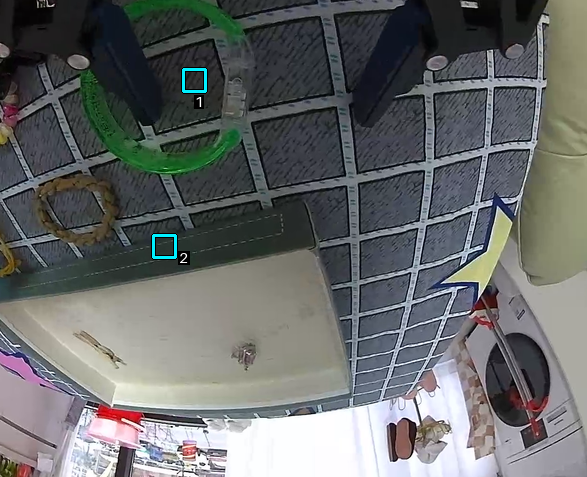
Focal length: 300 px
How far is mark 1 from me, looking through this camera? 10.2 centimetres.
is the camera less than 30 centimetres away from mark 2 Yes.
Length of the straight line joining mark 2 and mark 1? 8.2 centimetres.
